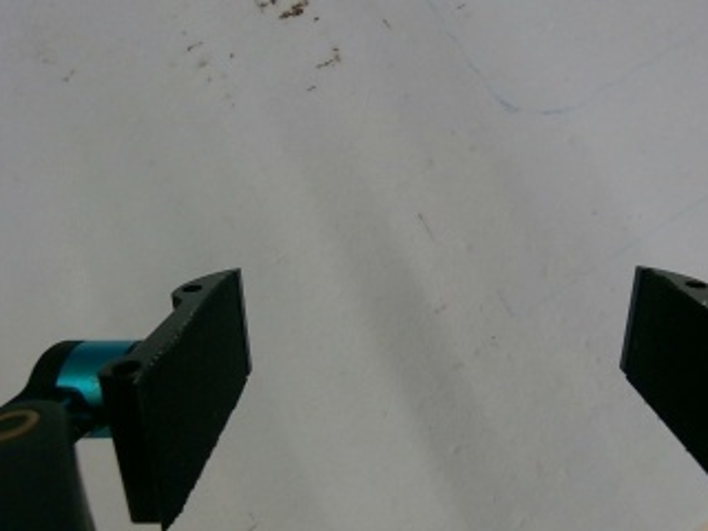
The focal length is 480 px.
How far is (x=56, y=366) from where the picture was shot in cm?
7.6

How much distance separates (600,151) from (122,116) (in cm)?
23.5

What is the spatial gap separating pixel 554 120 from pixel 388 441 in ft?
0.561

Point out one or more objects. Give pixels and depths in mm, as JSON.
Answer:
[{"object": "bare sheet", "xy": [414, 167], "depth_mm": 230}]

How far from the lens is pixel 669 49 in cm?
22.8

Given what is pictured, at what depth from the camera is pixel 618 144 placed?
22.4 centimetres

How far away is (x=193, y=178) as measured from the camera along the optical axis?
23.8cm

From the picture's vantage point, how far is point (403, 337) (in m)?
0.220

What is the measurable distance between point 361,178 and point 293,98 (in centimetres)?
5.3

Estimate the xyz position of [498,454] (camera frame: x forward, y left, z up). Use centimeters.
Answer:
(21.0, -6.5, -8.4)

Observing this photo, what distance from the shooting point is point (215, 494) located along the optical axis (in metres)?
0.217

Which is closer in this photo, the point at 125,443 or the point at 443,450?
the point at 125,443

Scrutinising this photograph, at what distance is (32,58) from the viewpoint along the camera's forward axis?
25.3 centimetres

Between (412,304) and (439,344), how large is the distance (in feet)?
0.072

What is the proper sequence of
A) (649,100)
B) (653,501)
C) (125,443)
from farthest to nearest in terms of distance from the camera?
(649,100)
(653,501)
(125,443)

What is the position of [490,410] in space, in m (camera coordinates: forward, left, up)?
(0.213, -0.061, -0.065)

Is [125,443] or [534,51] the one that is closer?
[125,443]

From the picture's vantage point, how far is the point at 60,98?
249 millimetres
